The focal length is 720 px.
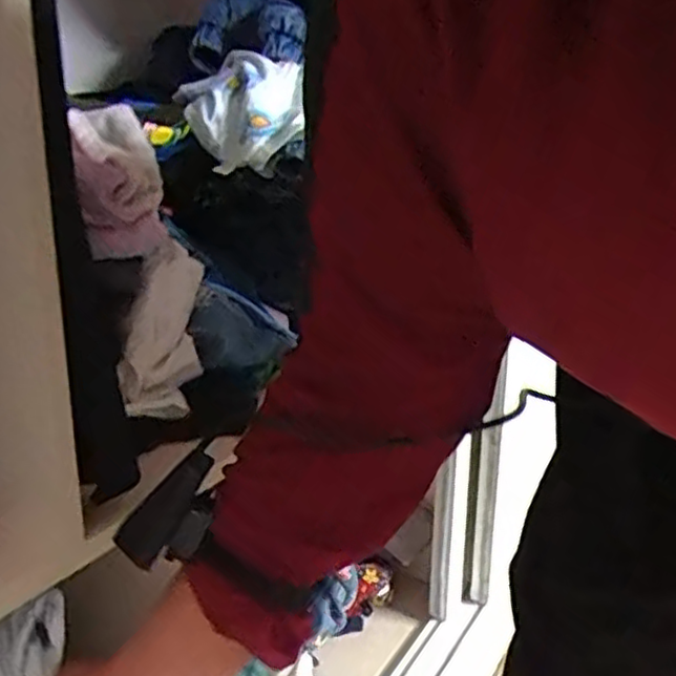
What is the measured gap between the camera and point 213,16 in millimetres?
942

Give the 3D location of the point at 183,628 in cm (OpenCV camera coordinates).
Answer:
(-9.1, 17.0, 42.1)

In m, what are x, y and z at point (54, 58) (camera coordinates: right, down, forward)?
(-0.162, -0.159, 0.409)

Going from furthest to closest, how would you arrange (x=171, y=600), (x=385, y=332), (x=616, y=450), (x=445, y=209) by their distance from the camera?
(x=616, y=450), (x=171, y=600), (x=385, y=332), (x=445, y=209)

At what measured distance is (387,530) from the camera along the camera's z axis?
412 mm

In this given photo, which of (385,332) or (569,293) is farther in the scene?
(385,332)

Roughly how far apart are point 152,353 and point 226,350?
0.078 meters

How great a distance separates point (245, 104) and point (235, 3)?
26.7cm

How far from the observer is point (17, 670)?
0.458m

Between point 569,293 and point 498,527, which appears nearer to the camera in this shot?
point 569,293

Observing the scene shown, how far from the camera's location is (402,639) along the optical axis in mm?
1009

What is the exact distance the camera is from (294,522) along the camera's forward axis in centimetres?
39.1

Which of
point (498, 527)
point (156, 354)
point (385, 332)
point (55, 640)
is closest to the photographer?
point (385, 332)

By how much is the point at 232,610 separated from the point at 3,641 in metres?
0.185

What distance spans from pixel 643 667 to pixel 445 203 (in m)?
0.509

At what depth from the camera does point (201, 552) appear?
0.408 meters

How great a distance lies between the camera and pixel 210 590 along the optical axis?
40.2 cm

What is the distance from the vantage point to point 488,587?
1055mm

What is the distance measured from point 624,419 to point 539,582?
0.553 feet

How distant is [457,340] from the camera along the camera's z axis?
0.325 meters

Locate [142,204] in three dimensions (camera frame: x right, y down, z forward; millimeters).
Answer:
(-152, -104, 557)

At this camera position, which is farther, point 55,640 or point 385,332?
point 55,640

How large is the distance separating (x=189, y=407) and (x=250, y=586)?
0.895 ft
